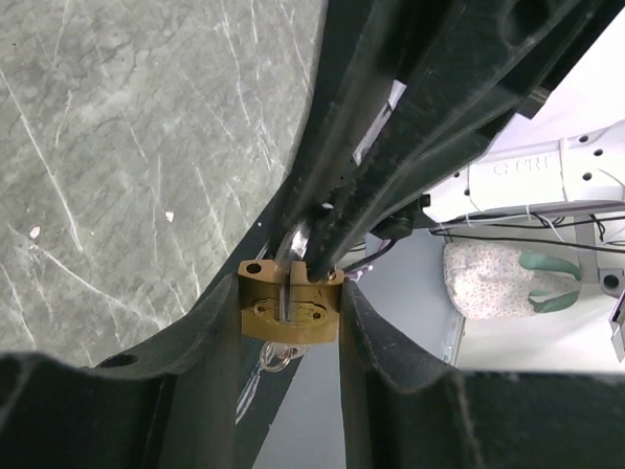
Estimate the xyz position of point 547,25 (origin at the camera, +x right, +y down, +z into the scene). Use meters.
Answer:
(0.044, -0.039, 0.077)

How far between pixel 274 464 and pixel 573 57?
0.442 metres

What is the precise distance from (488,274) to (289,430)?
546mm

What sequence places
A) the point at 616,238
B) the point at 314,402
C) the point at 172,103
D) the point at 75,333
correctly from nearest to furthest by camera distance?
1. the point at 75,333
2. the point at 172,103
3. the point at 314,402
4. the point at 616,238

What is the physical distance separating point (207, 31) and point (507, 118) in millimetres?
376

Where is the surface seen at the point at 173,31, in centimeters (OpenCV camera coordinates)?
(-13.1, -19.1, 38.6)

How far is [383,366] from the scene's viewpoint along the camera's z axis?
2.87 inches

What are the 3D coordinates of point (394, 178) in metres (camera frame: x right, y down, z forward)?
(0.020, -0.013, 0.098)

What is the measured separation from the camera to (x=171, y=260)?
35.9 cm

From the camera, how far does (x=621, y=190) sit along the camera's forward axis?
0.344 metres

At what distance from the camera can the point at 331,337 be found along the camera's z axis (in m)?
0.147

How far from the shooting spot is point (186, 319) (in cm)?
10.1

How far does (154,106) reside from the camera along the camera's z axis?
14.21 inches

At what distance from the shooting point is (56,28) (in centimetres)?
30.2

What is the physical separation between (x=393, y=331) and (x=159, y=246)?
29.7cm

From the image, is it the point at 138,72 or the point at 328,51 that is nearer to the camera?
the point at 328,51

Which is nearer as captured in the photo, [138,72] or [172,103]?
[138,72]

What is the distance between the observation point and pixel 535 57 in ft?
0.342

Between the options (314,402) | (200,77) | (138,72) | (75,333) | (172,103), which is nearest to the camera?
(75,333)

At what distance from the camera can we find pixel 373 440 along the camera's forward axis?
6.3cm

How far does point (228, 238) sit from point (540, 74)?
13.44 inches

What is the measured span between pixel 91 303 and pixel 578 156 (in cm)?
41.9

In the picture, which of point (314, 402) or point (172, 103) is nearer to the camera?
point (172, 103)
